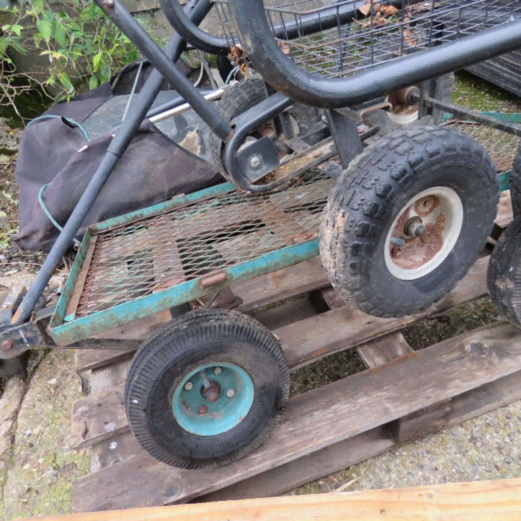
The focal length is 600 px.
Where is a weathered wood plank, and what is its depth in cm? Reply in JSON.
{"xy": [295, 347], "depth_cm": 100.8}
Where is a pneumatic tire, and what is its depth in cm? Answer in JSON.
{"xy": [400, 206], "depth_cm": 78.2}
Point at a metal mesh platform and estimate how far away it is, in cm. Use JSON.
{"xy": [213, 236], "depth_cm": 101.8}
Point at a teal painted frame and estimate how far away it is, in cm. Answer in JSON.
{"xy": [191, 287], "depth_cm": 85.3}
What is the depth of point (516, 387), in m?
1.025
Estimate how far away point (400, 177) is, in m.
0.755
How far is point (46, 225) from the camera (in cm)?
126.6
